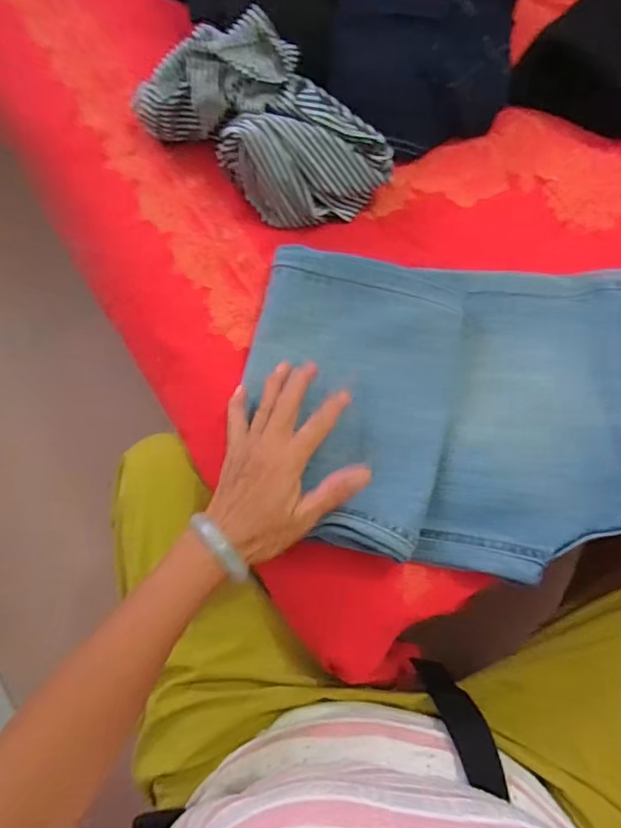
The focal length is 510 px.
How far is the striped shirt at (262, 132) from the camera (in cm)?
51.5
